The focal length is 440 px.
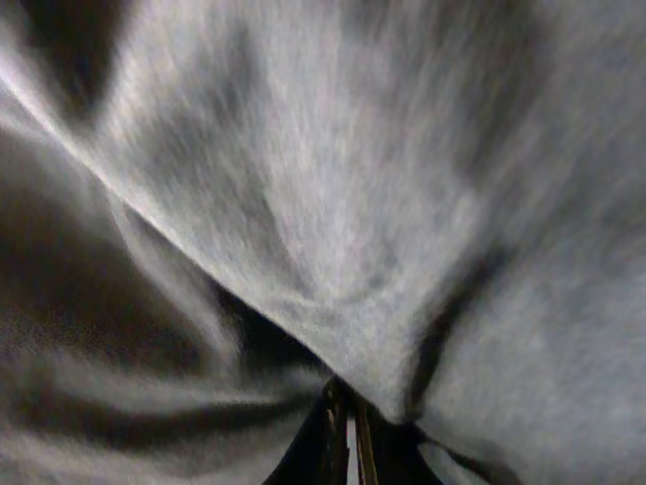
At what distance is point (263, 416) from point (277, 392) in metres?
0.010

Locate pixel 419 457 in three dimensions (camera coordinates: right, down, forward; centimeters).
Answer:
(1.4, 3.0, 6.0)

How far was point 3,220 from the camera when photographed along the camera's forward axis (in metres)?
0.137

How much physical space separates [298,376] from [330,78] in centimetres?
7.4

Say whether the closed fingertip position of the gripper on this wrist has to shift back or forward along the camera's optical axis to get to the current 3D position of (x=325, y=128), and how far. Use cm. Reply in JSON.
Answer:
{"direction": "back", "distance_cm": 2.2}

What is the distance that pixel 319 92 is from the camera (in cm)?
7.0

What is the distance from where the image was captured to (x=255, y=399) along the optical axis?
0.381 feet

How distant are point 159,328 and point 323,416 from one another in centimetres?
7.0

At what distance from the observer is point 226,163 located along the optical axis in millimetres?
89

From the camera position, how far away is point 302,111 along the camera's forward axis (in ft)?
0.242

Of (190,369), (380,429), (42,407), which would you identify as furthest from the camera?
(42,407)

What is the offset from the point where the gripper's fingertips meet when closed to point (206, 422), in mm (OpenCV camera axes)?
(-41, 16, 32)

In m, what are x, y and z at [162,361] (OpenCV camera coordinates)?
(-0.045, 0.034, 0.127)

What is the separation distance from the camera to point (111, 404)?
5.45 inches

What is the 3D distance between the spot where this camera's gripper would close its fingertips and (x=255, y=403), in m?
0.035

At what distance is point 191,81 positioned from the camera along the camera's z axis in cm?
8.3

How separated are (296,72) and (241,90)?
13 mm

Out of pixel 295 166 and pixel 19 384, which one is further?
pixel 19 384

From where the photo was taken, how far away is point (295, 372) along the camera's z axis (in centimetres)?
11.1

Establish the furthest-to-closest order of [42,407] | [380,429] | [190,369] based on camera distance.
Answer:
[42,407]
[190,369]
[380,429]

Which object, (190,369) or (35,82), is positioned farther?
(190,369)

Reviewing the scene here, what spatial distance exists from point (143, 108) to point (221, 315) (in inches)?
2.06

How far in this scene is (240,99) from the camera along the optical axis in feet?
0.261

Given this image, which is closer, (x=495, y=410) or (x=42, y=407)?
(x=495, y=410)

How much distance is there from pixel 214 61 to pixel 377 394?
7.0cm

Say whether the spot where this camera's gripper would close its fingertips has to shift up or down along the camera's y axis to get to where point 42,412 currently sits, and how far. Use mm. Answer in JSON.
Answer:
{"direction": "down", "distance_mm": 20}

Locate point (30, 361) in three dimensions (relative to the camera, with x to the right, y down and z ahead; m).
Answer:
(-0.092, 0.038, 0.146)
